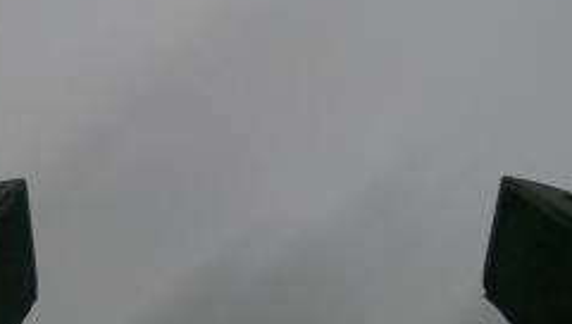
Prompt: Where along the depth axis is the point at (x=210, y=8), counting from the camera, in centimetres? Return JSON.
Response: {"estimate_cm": 18.3}

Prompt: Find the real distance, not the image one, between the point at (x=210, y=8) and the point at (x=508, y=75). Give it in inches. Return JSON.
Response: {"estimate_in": 3.8}

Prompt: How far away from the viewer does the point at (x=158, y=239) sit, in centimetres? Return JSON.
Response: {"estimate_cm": 14.5}

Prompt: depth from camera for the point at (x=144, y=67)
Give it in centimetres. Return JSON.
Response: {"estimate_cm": 17.4}

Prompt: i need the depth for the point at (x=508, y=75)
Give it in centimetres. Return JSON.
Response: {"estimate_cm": 16.3}

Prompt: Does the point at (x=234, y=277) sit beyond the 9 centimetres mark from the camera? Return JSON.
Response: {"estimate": true}

